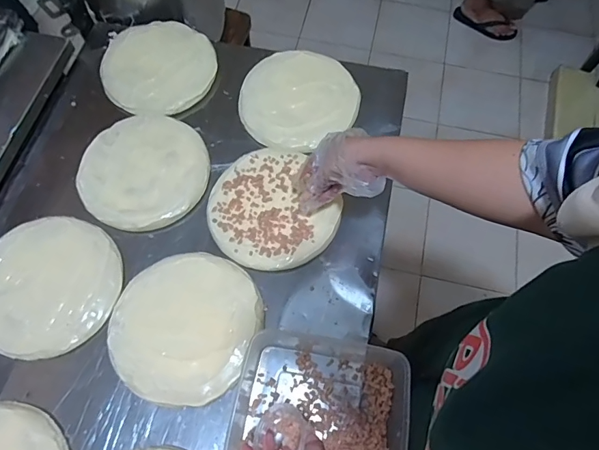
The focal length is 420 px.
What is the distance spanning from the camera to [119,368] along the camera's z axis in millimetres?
545

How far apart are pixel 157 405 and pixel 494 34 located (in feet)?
6.083

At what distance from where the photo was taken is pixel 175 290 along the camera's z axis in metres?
0.577

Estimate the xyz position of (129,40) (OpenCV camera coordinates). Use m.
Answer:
(-0.301, -0.327, 0.738)

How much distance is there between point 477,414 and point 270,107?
56.6 centimetres

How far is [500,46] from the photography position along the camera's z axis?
1722 mm

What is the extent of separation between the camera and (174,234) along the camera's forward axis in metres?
0.630

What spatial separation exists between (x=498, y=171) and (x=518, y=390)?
227mm

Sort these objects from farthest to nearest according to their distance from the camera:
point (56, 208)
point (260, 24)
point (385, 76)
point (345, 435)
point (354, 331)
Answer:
point (260, 24)
point (385, 76)
point (56, 208)
point (354, 331)
point (345, 435)

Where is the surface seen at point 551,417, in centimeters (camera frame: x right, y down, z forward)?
(13.2, 10.0, 21.9)

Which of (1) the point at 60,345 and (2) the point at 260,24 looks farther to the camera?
(2) the point at 260,24

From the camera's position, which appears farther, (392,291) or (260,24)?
(260,24)

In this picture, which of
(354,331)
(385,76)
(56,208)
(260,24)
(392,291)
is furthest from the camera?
(260,24)

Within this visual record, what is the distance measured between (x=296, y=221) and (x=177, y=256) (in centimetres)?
18.2

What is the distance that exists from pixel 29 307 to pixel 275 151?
0.418m

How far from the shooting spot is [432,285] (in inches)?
52.98

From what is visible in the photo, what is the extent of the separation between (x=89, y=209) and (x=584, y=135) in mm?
628

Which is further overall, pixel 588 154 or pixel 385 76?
pixel 385 76

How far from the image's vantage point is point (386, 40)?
169.4 centimetres

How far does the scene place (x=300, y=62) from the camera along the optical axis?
723mm

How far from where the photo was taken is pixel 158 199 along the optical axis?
0.640 m

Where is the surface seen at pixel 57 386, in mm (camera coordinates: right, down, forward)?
(-323, 216, 556)

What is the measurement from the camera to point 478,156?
412 mm
